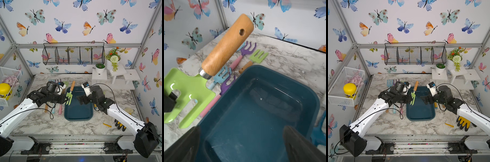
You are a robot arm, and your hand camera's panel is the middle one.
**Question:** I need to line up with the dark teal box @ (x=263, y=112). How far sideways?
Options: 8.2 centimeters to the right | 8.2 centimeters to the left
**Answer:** 8.2 centimeters to the right

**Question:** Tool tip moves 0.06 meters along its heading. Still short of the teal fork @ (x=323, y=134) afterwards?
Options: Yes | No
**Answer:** Yes

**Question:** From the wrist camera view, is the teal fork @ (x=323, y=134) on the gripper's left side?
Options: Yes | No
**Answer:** No

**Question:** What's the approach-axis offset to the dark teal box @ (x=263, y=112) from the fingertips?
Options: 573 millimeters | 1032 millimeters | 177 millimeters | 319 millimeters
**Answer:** 177 millimeters

